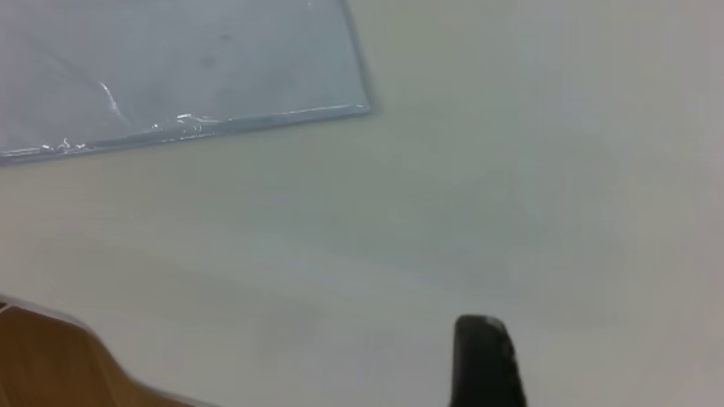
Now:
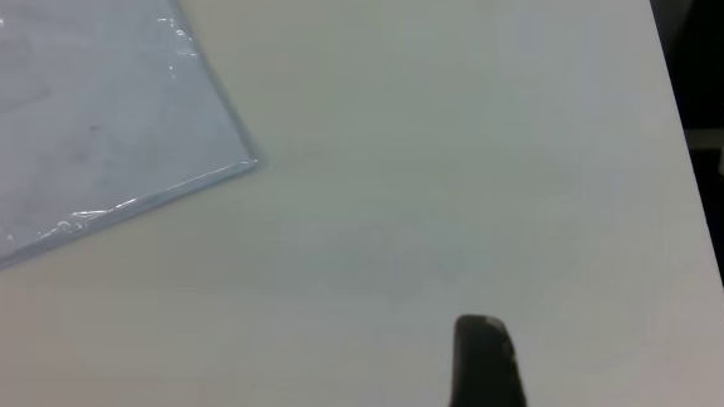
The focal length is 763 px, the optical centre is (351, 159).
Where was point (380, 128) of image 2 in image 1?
[501, 105]
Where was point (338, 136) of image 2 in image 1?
[457, 102]
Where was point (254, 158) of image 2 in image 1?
[369, 104]
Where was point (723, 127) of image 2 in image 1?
out of view
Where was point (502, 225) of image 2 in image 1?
[602, 231]
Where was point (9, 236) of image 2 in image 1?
[127, 121]
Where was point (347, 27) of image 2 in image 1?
out of view
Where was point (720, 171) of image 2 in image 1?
out of view
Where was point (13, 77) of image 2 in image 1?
out of view
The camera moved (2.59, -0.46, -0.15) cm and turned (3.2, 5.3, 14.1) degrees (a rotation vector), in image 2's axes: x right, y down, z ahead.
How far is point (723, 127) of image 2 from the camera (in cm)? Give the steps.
Same point in image 1: out of view, so can't triangulate
Estimated depth ≈ 93.1 cm
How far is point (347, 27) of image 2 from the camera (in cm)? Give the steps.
Same point in image 1: out of view, so can't triangulate
Estimated depth ≈ 60.3 cm
